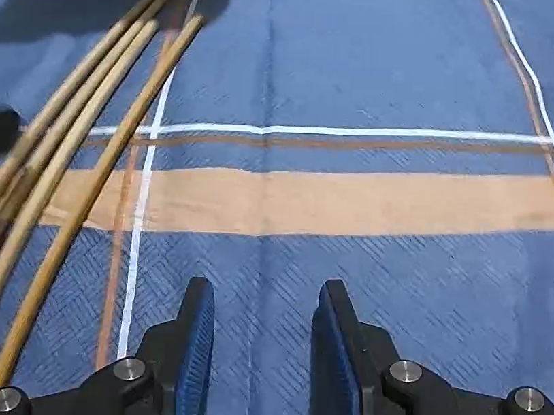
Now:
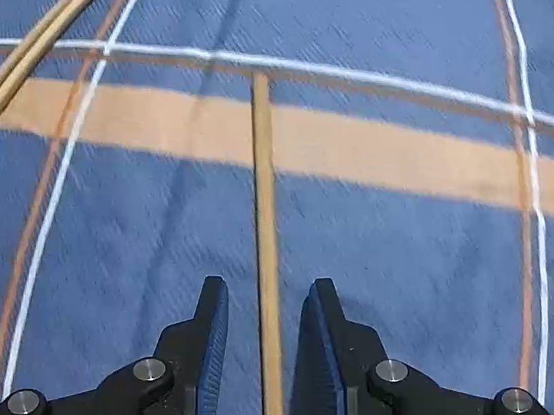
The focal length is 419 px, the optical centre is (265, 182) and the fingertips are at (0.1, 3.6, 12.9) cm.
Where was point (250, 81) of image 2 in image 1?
[311, 152]
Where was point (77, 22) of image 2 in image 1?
[111, 106]
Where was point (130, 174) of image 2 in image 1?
[210, 260]
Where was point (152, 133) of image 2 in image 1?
[224, 215]
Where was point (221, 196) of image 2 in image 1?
[310, 269]
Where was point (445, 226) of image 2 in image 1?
[512, 258]
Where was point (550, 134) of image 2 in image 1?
out of view
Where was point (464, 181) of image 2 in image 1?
[518, 215]
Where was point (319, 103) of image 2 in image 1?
[381, 165]
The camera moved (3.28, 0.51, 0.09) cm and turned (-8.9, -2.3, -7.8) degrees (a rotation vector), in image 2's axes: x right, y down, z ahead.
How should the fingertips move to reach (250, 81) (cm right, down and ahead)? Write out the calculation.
Same point in image 1: (311, 152)
Lens distortion: small
Corrected for the turn = (311, 152) rotated by (8.9, 2.3, 7.8) degrees = (338, 93)
Disparity in x = 338 − 250 = 88 px
Pixels from centre = 338 − 265 = 73 px
Depth = (focal length × move right − pixels from centre × move ahead) ÷ disparity = (419 × 3.28 − 73 × 0.09) ÷ 88 = (1374.32 − 6.57) ÷ 88 = 1367.75 ÷ 88 = 15.5 cm
Right of the camera = (x − centre x) × depth ÷ focal length = (250 − 265) × 15.5 ÷ 419 = -0.6 cm
Down from the camera = (y − centre y) × depth ÷ focal length = (81 − 182) × 15.5 ÷ 419 = -3.7 cm
Offset = (right, down, depth) − fingertips = (-0.6, -3.7, 15.5) − (0.1, 3.6, 12.9) = (-0.7, -7.3, 2.6) cm
Between the fingers? no
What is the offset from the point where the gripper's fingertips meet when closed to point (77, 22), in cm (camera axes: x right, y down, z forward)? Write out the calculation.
Same point in image 1: (111, 106)
Lens distortion: too large to triangulate
Depth ≈ 17.1 cm
Right of the camera ≈ -8.7 cm
Down from the camera ≈ -7.5 cm
Offset = (right, down, depth) − fingertips = (-8.7, -7.5, 17.1) − (0.1, 3.6, 12.9) = (-8.8, -11.1, 4.2) cm
Between the fingers? no
